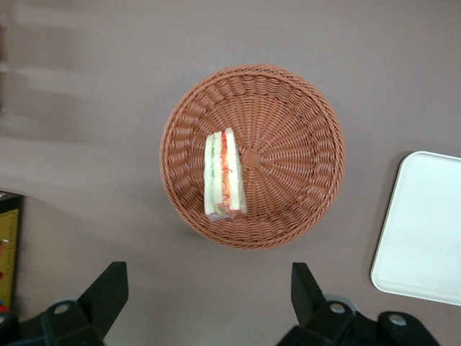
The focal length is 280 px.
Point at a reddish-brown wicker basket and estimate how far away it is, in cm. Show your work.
Pixel: (288, 144)
Edges: (160, 157), (344, 157)
Size in the image = 344 - 160 = 184 px
Physical size: about 29.1 cm
Depth = focal length * physical size / size in the image = 280 * 29.1 / 184 = 44.3 cm
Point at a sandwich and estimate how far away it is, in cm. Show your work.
Pixel: (224, 183)
Edges: (203, 176), (241, 171)
Size in the image = sqrt((241 - 203)^2 + (176 - 171)^2) = 38 px
Physical size: about 5.7 cm
Depth = focal length * physical size / size in the image = 280 * 5.7 / 38 = 42.0 cm
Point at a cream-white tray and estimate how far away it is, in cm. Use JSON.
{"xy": [424, 231], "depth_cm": 50.6}
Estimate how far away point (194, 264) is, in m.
0.529
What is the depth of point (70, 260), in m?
0.534
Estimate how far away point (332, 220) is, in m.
0.510
